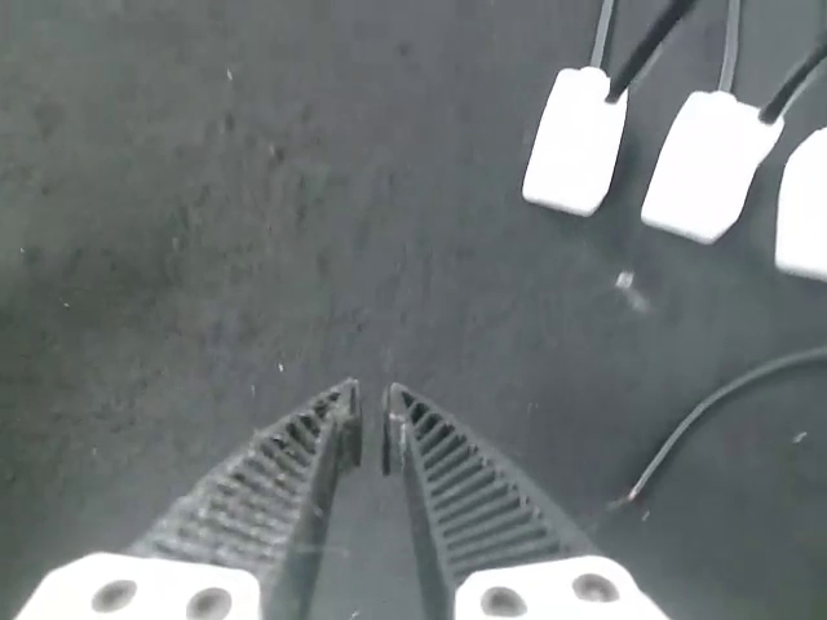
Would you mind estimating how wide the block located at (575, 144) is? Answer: 0.032 m
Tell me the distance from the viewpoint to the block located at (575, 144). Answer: 0.227 m
